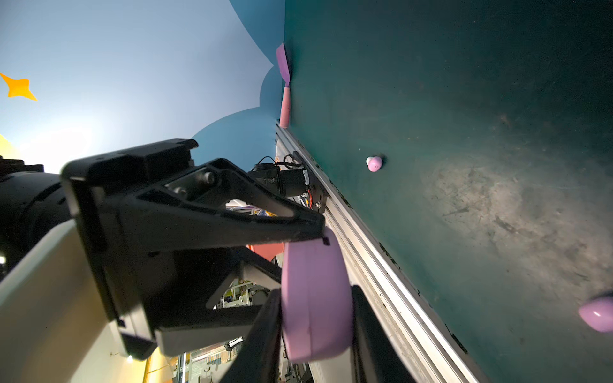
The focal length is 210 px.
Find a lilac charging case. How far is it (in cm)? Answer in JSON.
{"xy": [316, 288], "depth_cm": 7.6}
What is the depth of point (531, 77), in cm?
14.6
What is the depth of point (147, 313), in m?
0.097
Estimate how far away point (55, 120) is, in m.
0.547
